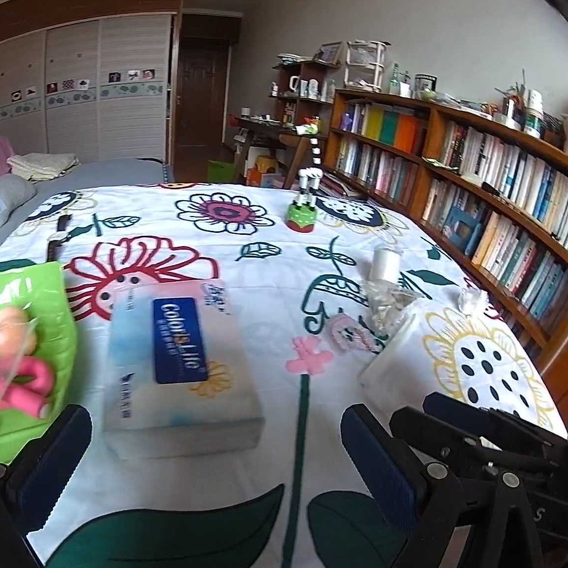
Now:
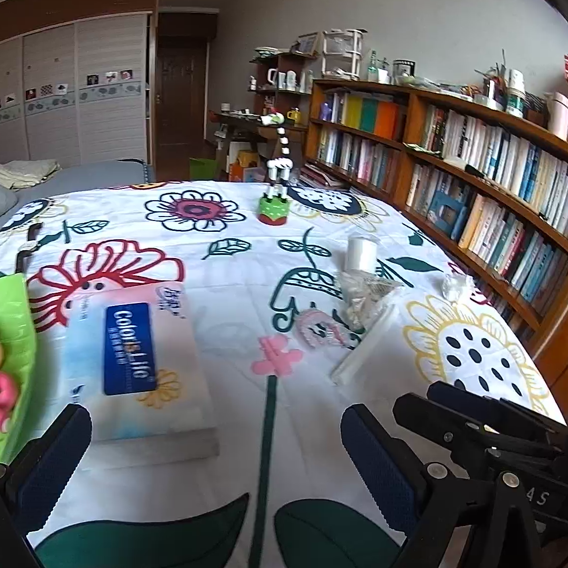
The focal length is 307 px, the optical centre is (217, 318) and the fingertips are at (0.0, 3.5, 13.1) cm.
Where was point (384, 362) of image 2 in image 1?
[405, 367]
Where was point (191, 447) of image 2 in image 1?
[236, 437]
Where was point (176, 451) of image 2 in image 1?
[220, 441]
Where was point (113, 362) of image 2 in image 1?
[164, 352]
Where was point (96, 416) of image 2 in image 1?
[147, 404]
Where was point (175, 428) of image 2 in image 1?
[226, 417]
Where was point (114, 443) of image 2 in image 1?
[163, 431]
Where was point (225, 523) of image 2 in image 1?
[261, 512]
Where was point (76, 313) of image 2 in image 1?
[121, 303]
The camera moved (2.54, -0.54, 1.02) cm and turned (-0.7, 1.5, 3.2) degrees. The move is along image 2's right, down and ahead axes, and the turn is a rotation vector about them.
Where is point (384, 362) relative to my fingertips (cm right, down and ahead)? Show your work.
Same point in image 1: (405, 367)
Lens distortion: too large to triangulate
Depth by eye ~ 24.7 cm
Right of the camera ~ 15.1 cm
Down from the camera ~ 3.9 cm
Offset = (right, down, depth) - fingertips = (15.1, 3.9, 24.7) - (0.0, 3.5, 13.1) = (15.1, 0.4, 11.6) cm
If I closed now, would that point be between the fingertips? no
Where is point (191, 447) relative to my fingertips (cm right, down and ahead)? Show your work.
Same point in image 1: (236, 437)
Lens distortion: too large to triangulate
Depth by eye ~ 16.6 cm
Right of the camera ~ -1.5 cm
Down from the camera ~ 7.5 cm
Offset = (right, down, depth) - fingertips = (-1.5, 7.5, 16.6) - (0.0, 3.5, 13.1) = (-1.5, 4.0, 3.5) cm
If I closed now, would that point be between the fingertips? no
